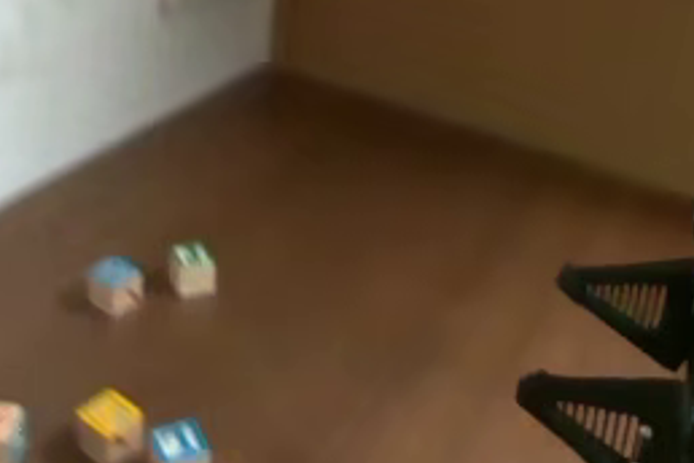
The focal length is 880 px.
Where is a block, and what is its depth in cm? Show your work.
Location: (106, 421)
Edge pixels: (85, 405), (135, 454)
Apparent size = sqrt((135 - 85)^2 + (454 - 405)^2) = 70 px
Actual size: about 4.7 cm
Depth = focal length * actual size / apparent size = 880 * 4.7 / 70 = 59.1 cm
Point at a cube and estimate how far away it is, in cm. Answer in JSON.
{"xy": [178, 440], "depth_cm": 55.2}
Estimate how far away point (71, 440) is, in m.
0.582
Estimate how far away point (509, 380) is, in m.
0.685
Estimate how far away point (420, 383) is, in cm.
67.2
